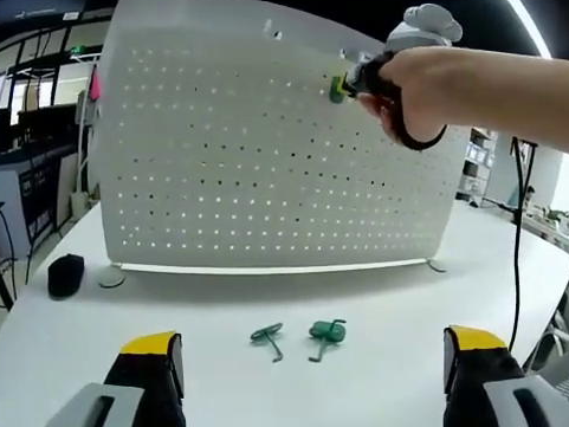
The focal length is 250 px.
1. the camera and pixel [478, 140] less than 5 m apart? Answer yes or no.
Yes
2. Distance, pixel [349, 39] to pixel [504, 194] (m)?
3.952 m
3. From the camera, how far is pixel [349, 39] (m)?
2.554 m
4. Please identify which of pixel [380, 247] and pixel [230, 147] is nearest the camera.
Pixel [230, 147]
